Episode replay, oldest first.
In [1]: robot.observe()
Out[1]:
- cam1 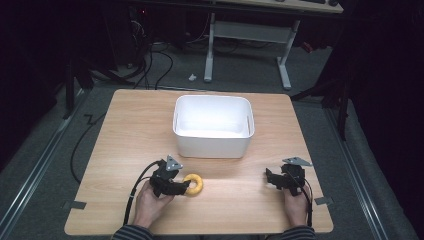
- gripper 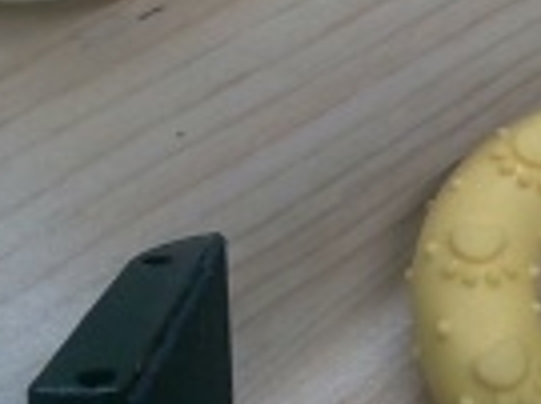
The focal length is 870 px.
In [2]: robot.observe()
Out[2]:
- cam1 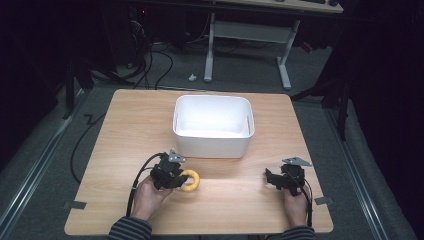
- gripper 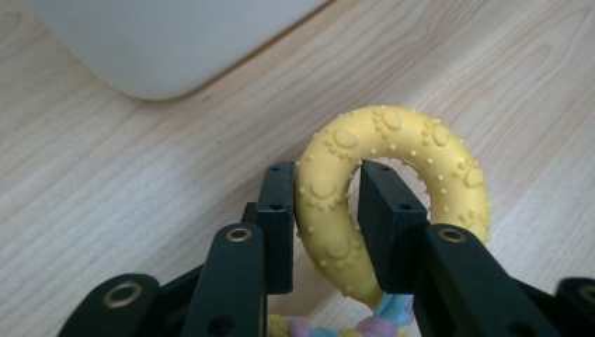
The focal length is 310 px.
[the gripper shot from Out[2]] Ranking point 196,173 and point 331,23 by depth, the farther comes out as point 331,23.
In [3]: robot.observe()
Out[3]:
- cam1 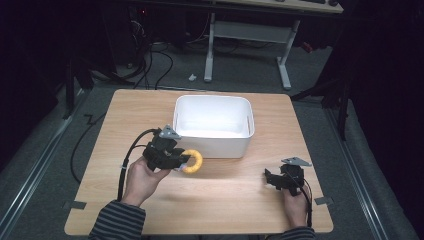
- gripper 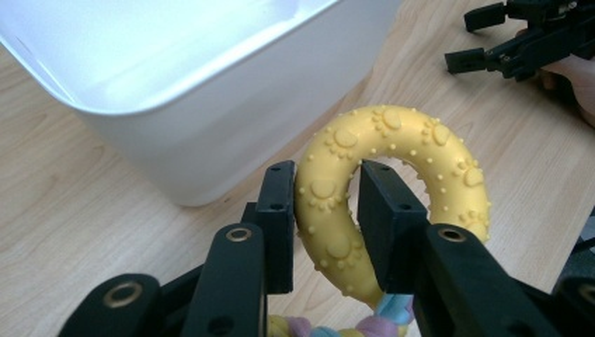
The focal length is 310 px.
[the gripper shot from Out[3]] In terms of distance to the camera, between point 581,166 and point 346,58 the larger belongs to point 581,166.
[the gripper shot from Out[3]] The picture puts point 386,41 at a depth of 355mm.
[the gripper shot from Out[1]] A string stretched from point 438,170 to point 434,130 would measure 8mm.
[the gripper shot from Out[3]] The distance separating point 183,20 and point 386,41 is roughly 225mm.
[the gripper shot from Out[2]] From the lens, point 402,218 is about 72mm away.
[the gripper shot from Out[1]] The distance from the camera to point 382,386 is 133mm.
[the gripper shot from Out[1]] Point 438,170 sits 149mm from the camera.
